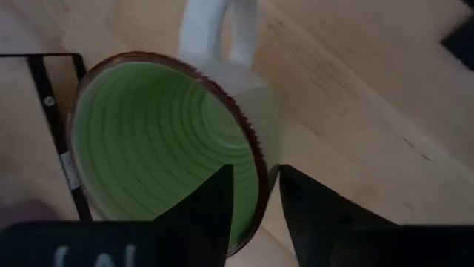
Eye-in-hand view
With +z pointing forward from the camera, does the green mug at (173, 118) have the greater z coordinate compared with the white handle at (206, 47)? Yes.
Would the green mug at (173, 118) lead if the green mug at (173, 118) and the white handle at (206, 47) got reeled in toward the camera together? No.
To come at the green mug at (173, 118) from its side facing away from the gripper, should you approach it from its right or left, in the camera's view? Left.
